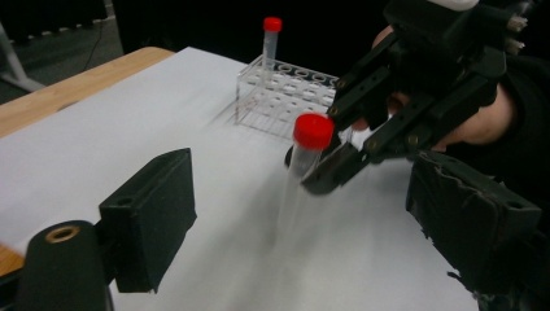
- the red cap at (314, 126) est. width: 2.0 centimetres
